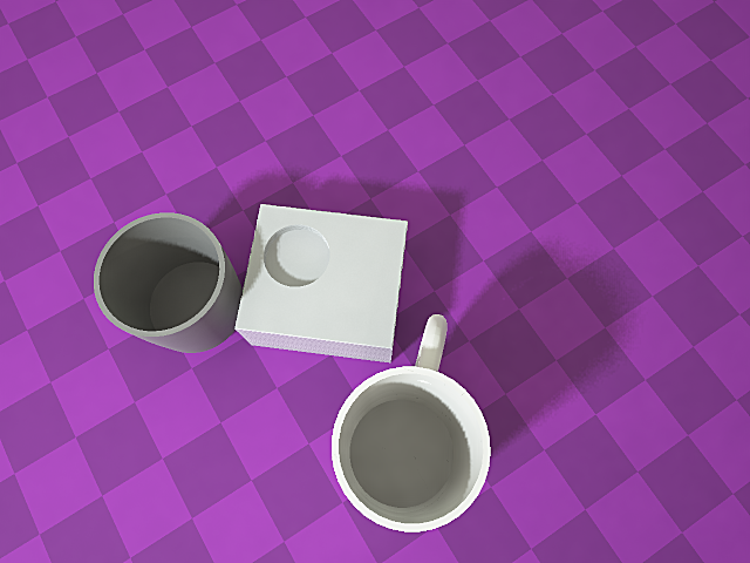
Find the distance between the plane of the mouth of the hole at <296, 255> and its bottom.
0.007 m
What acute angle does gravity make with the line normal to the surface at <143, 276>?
86°
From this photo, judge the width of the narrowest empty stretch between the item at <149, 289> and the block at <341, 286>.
0.006 m
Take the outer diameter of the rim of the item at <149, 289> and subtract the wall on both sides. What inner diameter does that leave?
0.064 m
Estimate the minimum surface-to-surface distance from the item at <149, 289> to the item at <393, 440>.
0.091 m
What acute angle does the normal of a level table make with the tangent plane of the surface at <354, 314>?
90°
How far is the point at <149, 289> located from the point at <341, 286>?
0.130 m
